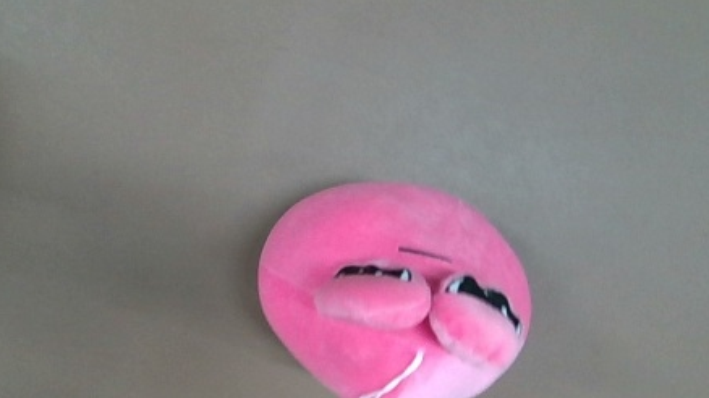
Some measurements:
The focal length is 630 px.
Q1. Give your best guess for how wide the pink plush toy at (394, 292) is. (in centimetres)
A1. Around 17.2 cm

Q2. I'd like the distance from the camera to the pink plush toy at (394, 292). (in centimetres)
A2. Around 33.0 cm

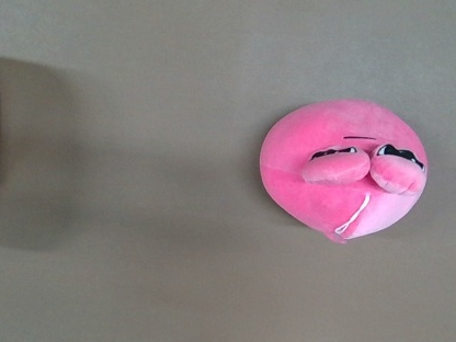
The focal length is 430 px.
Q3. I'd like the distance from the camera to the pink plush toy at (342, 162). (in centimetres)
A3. Around 38.4 cm

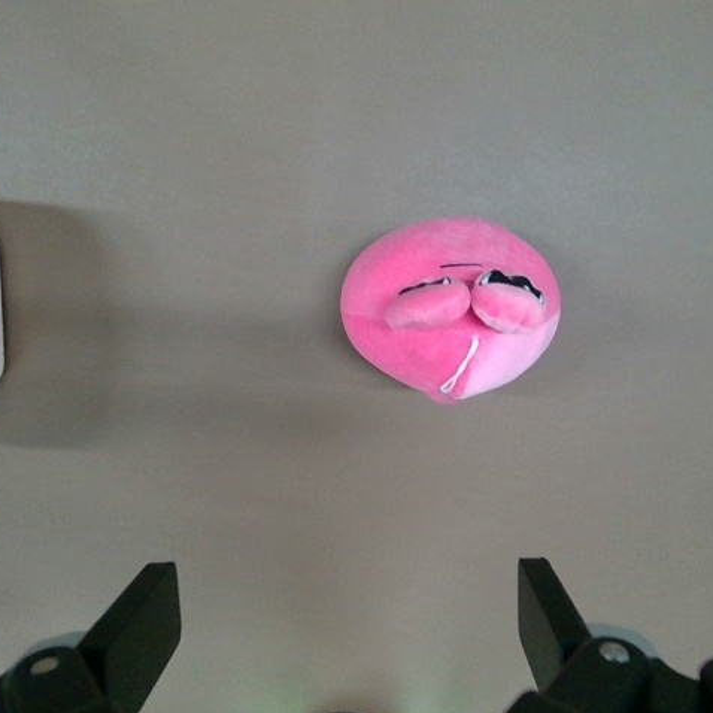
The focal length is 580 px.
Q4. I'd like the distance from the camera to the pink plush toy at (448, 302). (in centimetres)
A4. Around 40.6 cm

